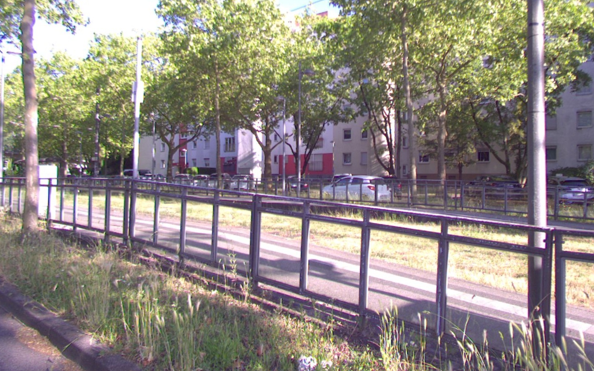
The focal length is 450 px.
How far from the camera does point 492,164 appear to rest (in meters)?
41.7

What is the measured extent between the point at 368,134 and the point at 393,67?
756 inches

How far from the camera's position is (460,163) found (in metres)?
39.0

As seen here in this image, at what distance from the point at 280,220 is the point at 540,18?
414 inches

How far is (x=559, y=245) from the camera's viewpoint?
8.54m

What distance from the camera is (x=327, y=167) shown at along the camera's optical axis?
54284 mm

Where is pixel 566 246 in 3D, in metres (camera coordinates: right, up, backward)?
(5.18, -1.14, -8.49)

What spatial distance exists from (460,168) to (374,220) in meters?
30.0

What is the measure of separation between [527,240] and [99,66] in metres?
35.0

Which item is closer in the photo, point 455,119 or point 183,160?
point 455,119

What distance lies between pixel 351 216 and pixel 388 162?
1223 inches

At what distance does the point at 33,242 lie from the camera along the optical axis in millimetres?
7202

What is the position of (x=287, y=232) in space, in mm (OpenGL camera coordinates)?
(-214, -1103, -11171)

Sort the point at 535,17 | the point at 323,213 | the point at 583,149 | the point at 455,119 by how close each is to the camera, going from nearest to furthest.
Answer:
the point at 535,17
the point at 323,213
the point at 455,119
the point at 583,149

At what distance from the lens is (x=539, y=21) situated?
2800 mm

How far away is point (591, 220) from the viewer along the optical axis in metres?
12.4

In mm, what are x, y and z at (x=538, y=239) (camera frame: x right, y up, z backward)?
(5013, -1105, -9226)

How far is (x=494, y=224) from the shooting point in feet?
37.2

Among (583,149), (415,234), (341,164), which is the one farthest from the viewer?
(341,164)

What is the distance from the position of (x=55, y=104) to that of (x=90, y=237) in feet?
131

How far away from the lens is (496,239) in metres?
9.29

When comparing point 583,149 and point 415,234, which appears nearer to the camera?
point 415,234

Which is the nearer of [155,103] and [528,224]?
[528,224]
